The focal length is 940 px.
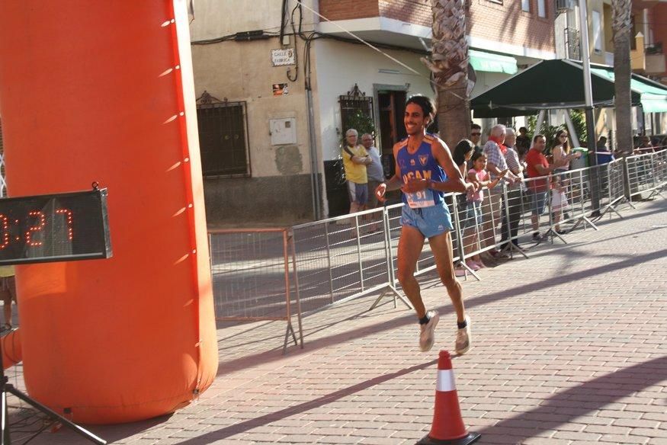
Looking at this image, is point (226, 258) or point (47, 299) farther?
point (226, 258)

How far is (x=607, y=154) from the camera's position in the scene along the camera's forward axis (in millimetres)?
21312

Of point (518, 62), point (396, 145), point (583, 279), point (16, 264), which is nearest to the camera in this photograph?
point (16, 264)

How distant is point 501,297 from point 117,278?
5.13 meters

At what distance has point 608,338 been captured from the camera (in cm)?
736

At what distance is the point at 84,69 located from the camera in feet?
18.8

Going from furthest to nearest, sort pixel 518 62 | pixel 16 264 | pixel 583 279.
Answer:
1. pixel 518 62
2. pixel 583 279
3. pixel 16 264

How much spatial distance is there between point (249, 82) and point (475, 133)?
658 cm

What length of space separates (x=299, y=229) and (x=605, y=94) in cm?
1410

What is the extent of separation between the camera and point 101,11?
5750mm

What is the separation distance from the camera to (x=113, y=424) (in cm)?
599

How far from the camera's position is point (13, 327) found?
985 centimetres

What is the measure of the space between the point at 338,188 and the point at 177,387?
1431 centimetres

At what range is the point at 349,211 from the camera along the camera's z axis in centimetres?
2017

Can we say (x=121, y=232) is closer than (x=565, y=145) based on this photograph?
Yes

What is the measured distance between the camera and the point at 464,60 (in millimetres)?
13484

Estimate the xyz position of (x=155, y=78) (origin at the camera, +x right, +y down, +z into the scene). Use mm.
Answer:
(-1113, -901, 5895)

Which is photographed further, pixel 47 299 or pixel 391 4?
pixel 391 4

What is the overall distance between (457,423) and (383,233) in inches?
197

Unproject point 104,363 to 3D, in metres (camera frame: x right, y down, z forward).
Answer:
(-1.40, 0.86, 5.77)

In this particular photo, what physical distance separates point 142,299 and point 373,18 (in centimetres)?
1460

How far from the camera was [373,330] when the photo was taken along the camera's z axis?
28.5ft

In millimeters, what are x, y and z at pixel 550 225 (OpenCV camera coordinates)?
(3378, 41, 14688)
